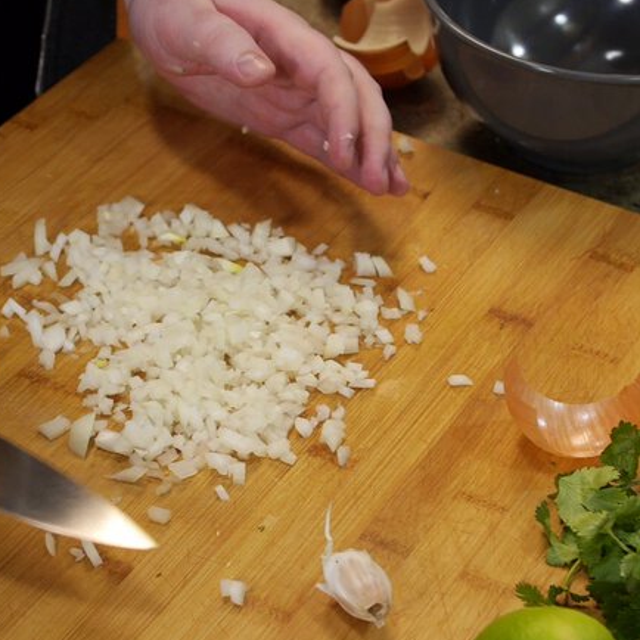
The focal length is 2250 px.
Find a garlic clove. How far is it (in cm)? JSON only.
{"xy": [356, 580], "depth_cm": 84.9}
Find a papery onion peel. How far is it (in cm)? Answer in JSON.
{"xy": [574, 416], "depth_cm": 91.8}
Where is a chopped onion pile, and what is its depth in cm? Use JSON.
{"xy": [201, 335], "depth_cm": 96.8}
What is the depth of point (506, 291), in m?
1.001
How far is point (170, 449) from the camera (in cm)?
92.8
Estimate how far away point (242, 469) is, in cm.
91.3
